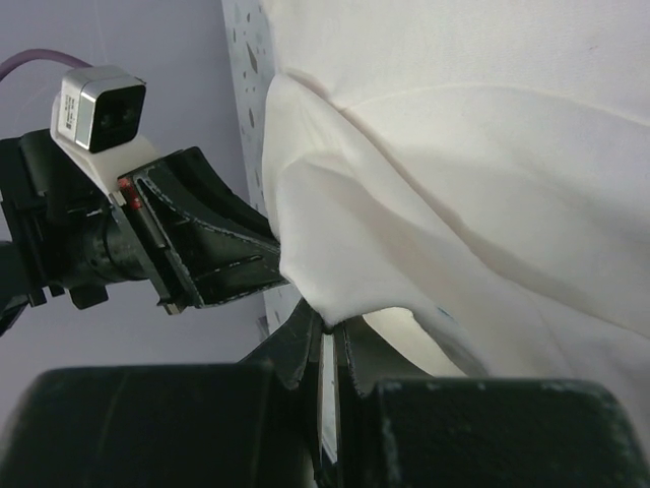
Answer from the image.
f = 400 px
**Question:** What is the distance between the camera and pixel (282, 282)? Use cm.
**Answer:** approximately 26.3 centimeters

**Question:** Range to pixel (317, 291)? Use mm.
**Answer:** approximately 121 millimeters

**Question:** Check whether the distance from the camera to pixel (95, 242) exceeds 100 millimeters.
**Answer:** yes

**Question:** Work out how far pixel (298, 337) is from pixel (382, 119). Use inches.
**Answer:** approximately 4.9 inches

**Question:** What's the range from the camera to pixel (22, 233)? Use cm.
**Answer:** approximately 27.1 centimeters

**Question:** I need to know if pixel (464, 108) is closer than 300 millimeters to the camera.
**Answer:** yes

